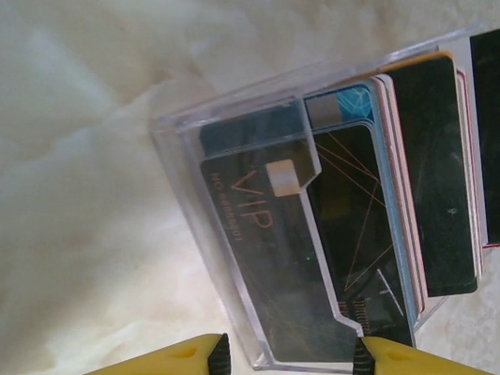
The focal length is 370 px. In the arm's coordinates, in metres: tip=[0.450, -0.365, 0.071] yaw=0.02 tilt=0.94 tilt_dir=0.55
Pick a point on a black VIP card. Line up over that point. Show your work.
Black VIP card: at (425, 80)
Spot straight below the gripper: (182, 315)
Gap right in the picture ≈ 0.046 m
Gap up in the picture ≈ 0.077 m
Picture right, in the arm's axes = (cos(yaw), sin(yaw)) = (cos(0.02), sin(0.02)) = (1.000, 0.020)
Picture up, in the arm's axes = (-sin(yaw), cos(yaw)) = (-0.020, 1.000)
Move = gap right × picture right + gap up × picture up = 0.046 × (1.000, 0.020) + 0.077 × (-0.020, 1.000) = (0.044, 0.078) m
Goal = tip + move = (0.450, -0.365) + (0.044, 0.078) = (0.494, -0.287) m
Length of the move = √(0.044² + 0.078²) = 0.090 m
Lined up already (within 0.02 m)? 0.090 ≥ 0.02, so no
